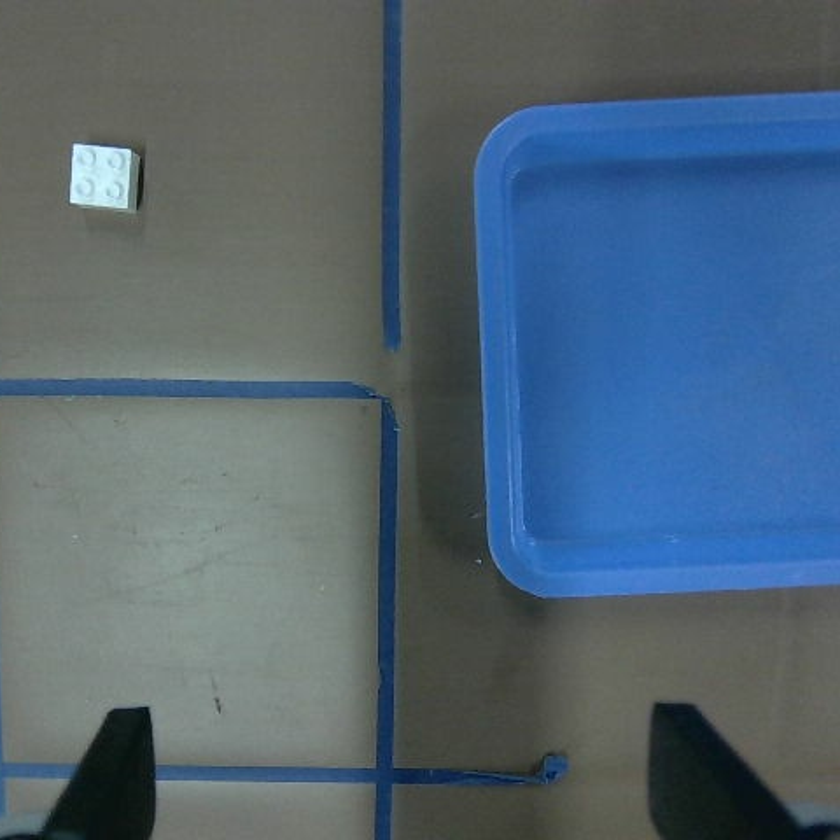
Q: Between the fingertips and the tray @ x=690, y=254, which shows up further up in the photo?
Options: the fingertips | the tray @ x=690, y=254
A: the tray @ x=690, y=254
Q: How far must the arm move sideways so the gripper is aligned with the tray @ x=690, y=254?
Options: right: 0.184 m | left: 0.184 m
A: right: 0.184 m
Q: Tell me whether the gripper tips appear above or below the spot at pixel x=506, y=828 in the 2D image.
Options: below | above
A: above
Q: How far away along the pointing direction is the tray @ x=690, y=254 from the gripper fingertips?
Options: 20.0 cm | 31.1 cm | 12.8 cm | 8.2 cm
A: 31.1 cm
